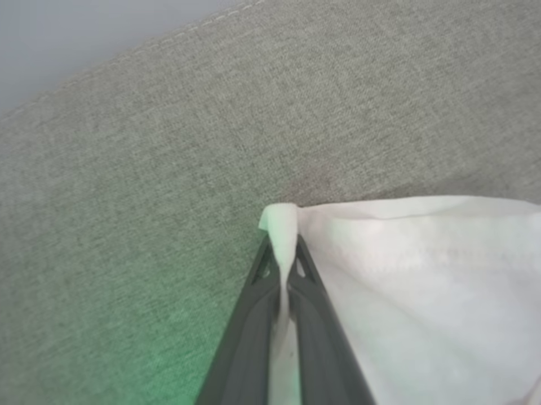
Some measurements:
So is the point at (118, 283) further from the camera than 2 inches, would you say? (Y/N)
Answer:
Y
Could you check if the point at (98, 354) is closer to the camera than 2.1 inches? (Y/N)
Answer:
N
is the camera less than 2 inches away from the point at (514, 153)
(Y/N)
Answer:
N
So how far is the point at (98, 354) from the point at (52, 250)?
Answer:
2 inches
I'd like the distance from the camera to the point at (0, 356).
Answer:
5 inches
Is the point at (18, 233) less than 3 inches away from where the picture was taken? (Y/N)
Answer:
N
